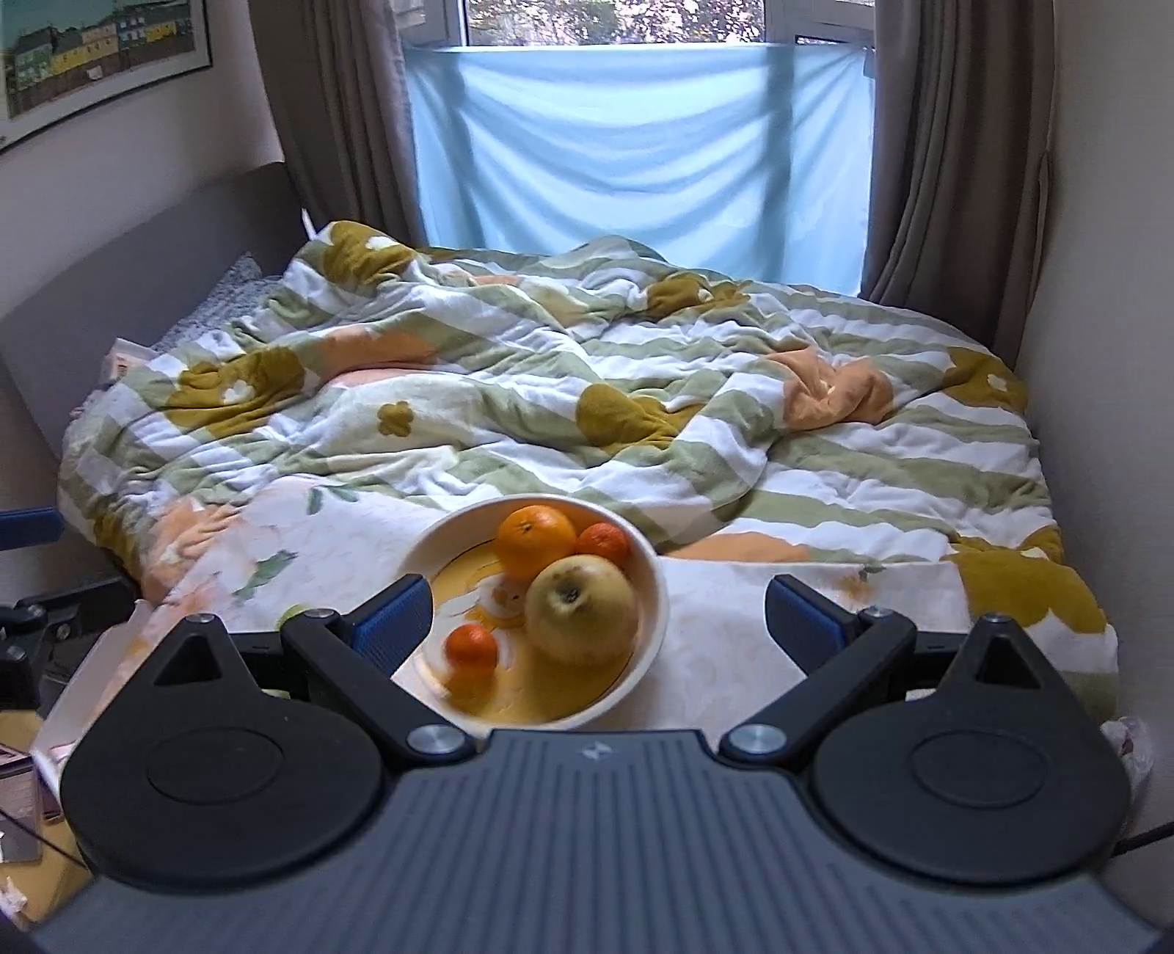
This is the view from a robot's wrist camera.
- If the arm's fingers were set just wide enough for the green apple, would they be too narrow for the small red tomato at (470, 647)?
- No.
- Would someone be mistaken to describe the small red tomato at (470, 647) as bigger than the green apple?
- Yes.
